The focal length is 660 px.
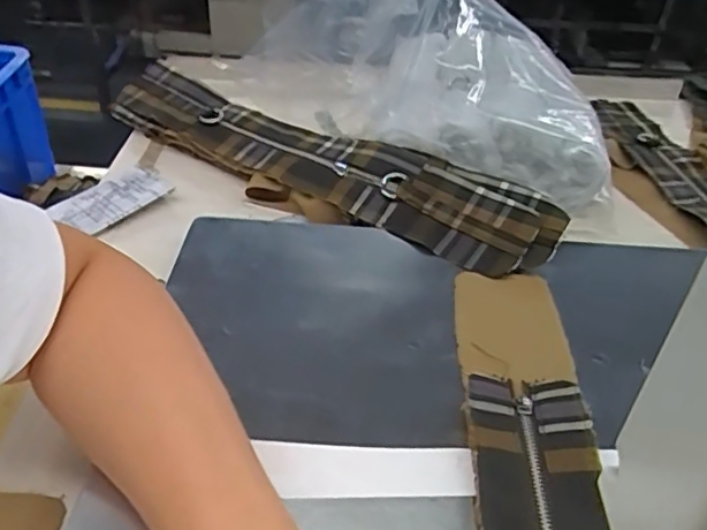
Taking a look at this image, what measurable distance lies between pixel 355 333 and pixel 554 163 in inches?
9.42

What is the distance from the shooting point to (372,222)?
20.80 inches

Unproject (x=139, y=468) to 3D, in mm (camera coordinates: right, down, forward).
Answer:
(-96, 91, 295)

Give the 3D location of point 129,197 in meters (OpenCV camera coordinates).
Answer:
(-0.196, -0.059, 0.576)

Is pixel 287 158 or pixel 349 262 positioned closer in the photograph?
pixel 349 262

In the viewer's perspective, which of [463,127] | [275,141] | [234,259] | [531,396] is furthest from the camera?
[275,141]

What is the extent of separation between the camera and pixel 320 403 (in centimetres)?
39.0

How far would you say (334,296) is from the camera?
466 millimetres

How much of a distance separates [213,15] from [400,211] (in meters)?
1.911

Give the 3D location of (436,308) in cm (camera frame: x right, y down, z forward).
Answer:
(5.7, 3.0, 45.4)

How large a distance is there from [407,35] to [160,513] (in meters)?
0.490

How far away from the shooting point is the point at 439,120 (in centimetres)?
55.9

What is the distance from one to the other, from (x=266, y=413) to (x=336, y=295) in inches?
4.47

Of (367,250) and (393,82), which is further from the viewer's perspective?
(393,82)

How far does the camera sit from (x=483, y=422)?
375 millimetres

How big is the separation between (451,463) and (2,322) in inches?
9.39

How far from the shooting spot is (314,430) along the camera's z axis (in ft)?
1.223

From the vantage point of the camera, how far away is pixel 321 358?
0.421m

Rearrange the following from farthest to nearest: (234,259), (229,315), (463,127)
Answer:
(463,127)
(234,259)
(229,315)

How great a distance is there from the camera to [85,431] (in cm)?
32.9

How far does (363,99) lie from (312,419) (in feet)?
1.248

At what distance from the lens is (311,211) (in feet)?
1.834

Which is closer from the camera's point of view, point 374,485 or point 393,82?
point 374,485
